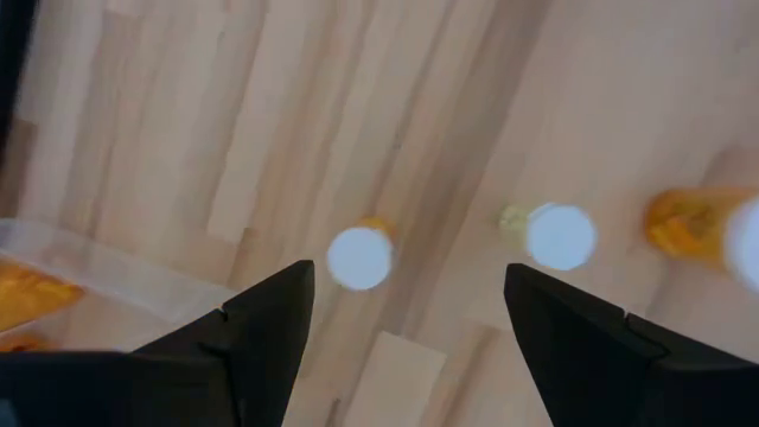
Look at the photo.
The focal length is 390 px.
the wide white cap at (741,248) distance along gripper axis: 3.6 centimetres
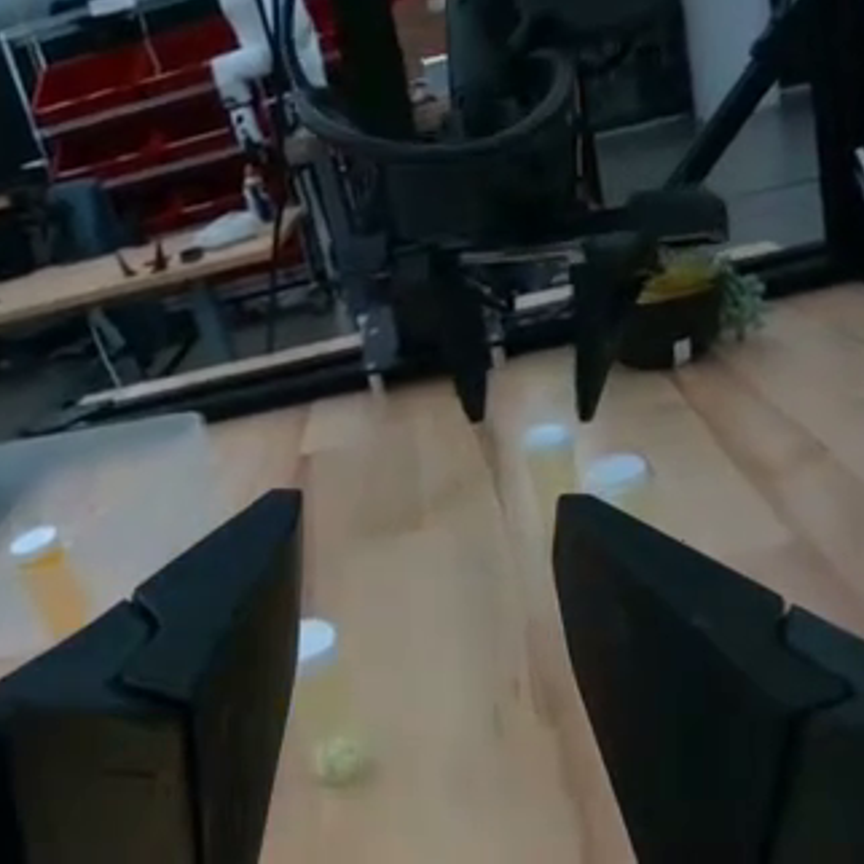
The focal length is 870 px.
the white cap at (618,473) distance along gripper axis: 26.0 centimetres
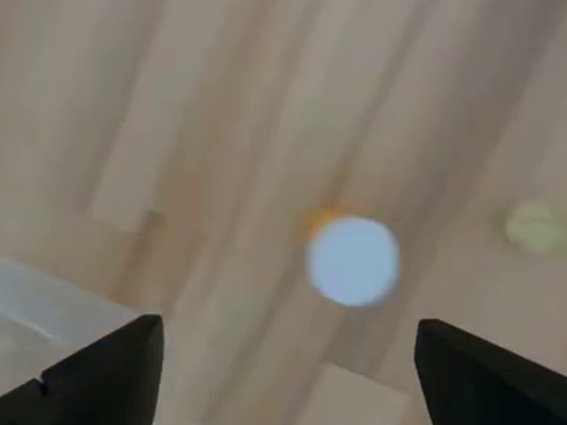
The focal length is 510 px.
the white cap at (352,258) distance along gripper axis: 4.1 centimetres
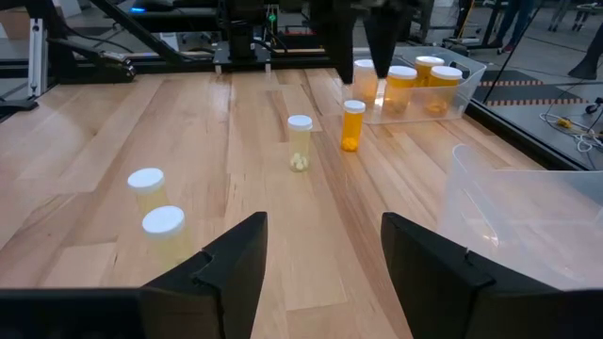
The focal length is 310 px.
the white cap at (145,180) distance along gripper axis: 12.9 centimetres
